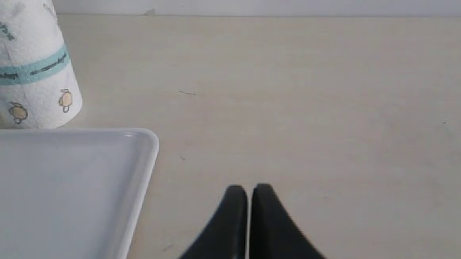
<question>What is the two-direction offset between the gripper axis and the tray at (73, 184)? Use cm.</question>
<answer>left 15.9 cm and down 11.7 cm</answer>
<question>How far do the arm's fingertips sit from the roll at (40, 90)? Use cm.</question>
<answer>35.2 cm</answer>
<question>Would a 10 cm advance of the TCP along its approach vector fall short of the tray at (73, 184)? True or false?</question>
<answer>true</answer>
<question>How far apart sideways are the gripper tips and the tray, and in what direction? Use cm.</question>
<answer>left 15.9 cm</answer>
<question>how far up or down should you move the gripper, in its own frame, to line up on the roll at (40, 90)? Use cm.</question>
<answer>down 5.0 cm</answer>
